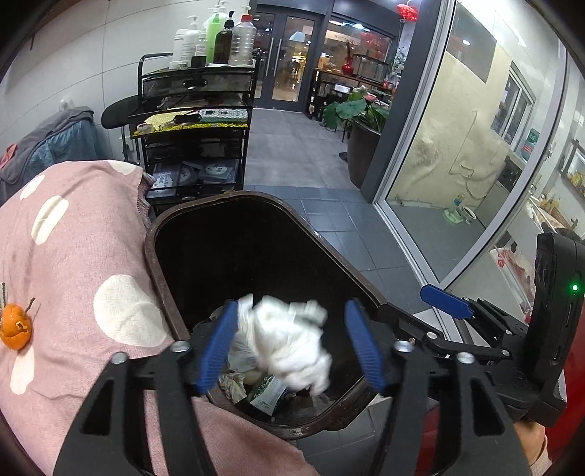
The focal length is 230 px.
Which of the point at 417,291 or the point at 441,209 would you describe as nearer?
the point at 417,291

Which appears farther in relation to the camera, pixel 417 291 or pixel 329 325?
pixel 417 291

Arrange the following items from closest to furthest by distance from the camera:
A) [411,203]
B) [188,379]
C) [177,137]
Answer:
[188,379]
[177,137]
[411,203]

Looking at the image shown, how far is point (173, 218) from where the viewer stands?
26.3 cm

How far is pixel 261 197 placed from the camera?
1.091 feet

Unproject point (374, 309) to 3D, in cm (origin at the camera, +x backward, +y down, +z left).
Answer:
(-24.7, 7.5, -9.6)

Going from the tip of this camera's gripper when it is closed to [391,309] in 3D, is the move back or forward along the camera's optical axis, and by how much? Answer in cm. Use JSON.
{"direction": "forward", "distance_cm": 2.0}

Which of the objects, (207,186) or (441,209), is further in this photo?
(441,209)

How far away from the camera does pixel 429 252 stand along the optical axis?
125.1 cm

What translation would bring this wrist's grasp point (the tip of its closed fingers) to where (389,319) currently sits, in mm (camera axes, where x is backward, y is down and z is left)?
(-17, 19, -70)

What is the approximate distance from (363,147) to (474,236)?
50.55 inches

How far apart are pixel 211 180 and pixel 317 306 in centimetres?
52.7

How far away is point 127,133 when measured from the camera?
75.1 centimetres

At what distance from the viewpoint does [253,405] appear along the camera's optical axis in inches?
11.97

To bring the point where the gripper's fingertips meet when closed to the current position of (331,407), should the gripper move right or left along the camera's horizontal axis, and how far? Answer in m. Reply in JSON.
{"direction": "right", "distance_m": 0.032}

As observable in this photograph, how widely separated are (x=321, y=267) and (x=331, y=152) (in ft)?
8.197

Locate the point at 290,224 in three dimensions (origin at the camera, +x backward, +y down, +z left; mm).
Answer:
(-326, -31, 5)

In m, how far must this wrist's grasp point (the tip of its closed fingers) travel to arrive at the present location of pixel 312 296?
0.212

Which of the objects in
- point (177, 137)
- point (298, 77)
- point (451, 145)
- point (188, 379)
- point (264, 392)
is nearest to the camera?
point (188, 379)

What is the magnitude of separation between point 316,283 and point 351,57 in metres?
4.443

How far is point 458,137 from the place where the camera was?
118.5 centimetres

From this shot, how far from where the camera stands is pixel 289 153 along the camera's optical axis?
2275 mm

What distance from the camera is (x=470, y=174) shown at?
1.472 m

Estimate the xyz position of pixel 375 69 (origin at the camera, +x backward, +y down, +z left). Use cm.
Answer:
(-308.0, -335.7, -156.0)

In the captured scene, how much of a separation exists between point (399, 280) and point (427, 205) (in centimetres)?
93.6

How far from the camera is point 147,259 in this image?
0.203m

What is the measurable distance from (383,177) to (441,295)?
4.683 feet
